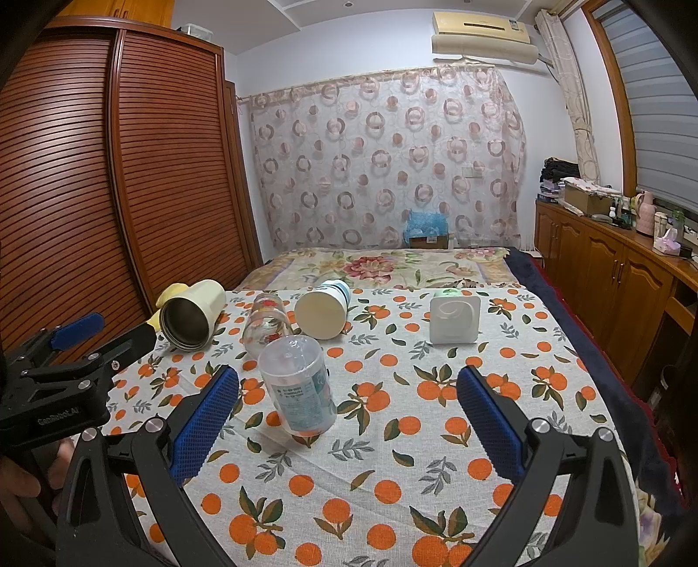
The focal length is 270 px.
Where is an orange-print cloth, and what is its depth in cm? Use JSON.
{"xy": [401, 483], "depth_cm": 17.0}
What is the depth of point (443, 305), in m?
0.308
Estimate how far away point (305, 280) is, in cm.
127.9
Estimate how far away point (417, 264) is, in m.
1.330
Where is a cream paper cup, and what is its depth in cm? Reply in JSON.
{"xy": [321, 309], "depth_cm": 35.1}
